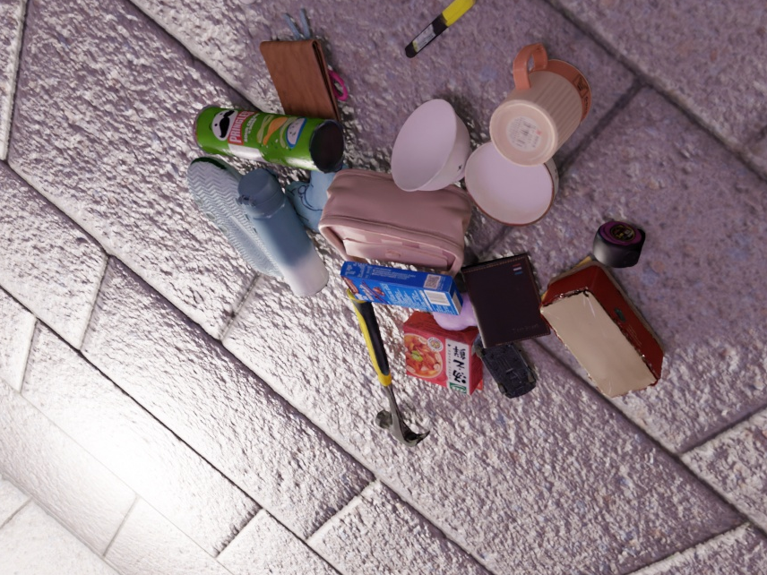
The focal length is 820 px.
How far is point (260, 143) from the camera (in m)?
1.08
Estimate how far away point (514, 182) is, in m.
0.95
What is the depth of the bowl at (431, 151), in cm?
101.3
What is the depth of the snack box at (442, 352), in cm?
124.6
